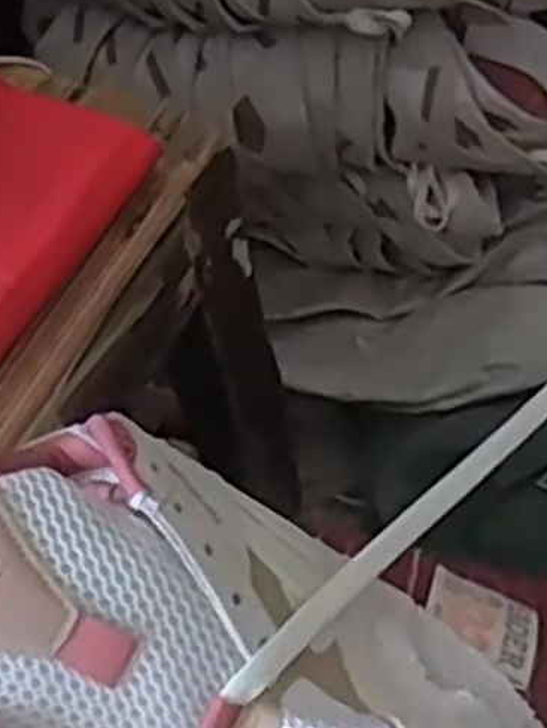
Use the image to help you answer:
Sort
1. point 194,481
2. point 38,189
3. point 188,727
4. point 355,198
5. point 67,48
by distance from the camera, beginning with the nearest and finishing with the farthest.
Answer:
point 188,727
point 194,481
point 38,189
point 67,48
point 355,198

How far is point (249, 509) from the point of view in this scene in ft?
1.23

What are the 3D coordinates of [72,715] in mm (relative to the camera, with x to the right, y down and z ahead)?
(-57, 99, 320)

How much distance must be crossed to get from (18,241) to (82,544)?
139mm

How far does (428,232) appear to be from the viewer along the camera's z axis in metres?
0.85

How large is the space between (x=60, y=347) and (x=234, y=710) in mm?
161

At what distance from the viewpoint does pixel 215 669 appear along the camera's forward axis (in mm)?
330

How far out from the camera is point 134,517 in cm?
33.7

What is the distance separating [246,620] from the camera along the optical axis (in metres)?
0.34

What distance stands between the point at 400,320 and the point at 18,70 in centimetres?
45.8

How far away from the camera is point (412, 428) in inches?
33.46

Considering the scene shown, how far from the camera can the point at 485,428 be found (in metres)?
0.84

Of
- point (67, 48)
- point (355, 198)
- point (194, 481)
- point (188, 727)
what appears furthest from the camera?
point (355, 198)

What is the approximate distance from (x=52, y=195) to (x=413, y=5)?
35.1 centimetres

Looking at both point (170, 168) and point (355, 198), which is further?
point (355, 198)

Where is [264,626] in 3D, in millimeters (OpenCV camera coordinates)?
(-3, 79, 340)

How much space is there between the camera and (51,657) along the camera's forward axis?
1.054 feet

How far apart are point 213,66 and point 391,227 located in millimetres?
197

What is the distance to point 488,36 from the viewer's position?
855 mm

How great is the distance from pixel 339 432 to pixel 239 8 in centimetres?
32.5

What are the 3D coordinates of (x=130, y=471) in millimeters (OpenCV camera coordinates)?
(-43, 33, 343)

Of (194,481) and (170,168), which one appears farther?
(170,168)
